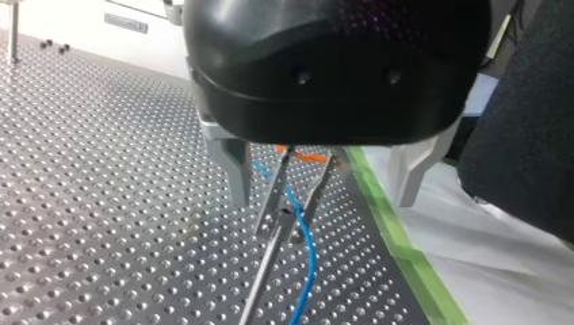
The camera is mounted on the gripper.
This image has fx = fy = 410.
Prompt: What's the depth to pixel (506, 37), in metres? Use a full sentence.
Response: Pixel (506, 37) sits 1.222 m from the camera.

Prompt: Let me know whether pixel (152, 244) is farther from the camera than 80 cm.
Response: No.

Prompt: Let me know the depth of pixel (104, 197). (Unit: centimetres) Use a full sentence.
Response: The distance from the camera to pixel (104, 197) is 40.6 cm.

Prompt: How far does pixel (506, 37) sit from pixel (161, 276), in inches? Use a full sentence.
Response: From pixel (161, 276) to pixel (506, 37) it is 49.4 in.

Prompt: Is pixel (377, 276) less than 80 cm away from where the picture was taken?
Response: Yes.

